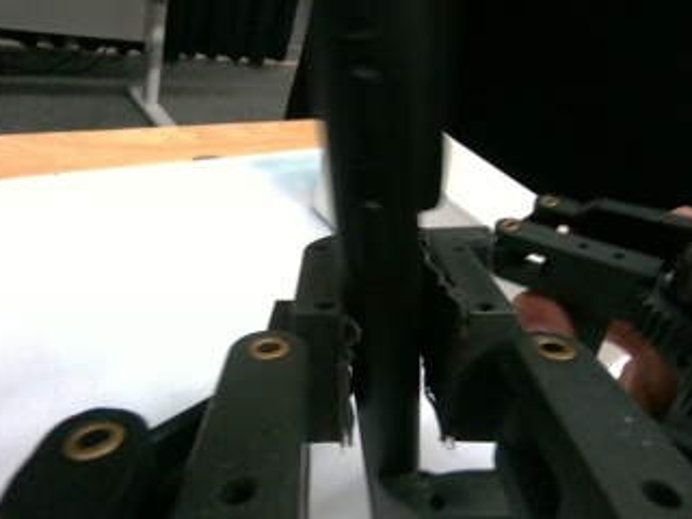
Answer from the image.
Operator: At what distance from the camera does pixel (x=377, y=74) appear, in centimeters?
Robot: 6.0 cm
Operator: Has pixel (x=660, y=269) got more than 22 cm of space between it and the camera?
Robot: No
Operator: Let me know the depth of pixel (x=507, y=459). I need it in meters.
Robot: 0.073 m
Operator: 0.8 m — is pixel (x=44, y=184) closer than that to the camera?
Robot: Yes
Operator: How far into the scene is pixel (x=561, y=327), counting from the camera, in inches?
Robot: 6.0 in
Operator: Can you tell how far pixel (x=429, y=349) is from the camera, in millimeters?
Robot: 89 mm
